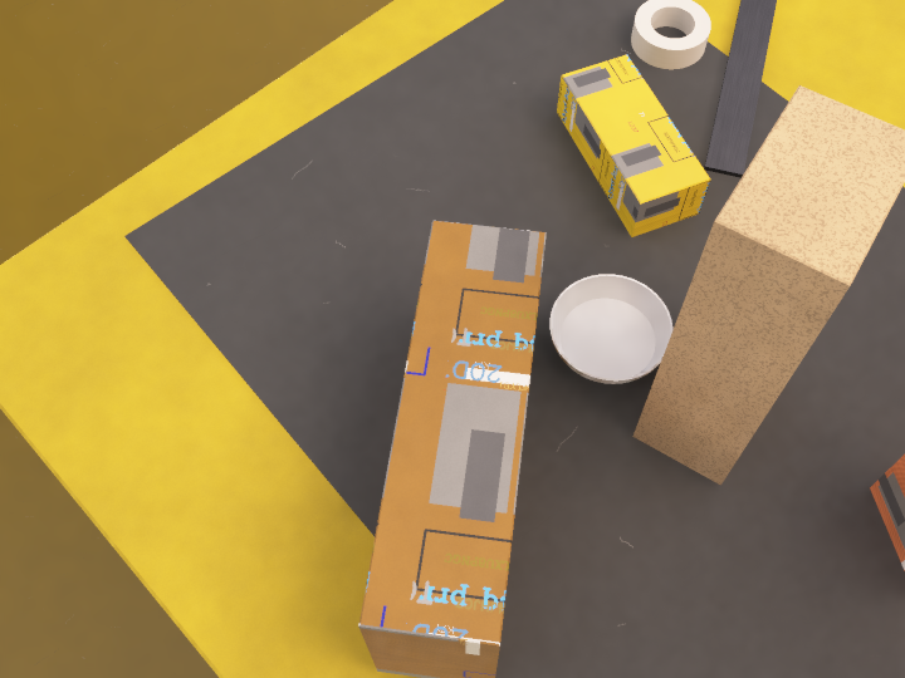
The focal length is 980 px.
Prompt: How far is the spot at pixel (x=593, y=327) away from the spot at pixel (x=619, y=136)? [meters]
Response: 0.130

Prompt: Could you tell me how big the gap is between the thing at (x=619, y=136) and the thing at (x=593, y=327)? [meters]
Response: 0.044

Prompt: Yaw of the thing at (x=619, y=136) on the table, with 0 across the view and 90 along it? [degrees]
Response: 68

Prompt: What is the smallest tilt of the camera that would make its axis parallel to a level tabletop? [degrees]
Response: 61

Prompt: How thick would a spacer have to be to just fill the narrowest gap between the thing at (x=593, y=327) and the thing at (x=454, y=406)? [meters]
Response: 0.008

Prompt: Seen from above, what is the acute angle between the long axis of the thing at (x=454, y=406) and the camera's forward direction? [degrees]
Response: 9

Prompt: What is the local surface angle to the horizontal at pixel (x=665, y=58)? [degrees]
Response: 90

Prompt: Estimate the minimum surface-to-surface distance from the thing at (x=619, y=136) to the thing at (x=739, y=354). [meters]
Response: 0.078

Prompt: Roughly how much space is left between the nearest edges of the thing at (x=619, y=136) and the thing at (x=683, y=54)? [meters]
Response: 0.036

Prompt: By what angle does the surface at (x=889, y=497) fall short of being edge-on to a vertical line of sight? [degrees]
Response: 0

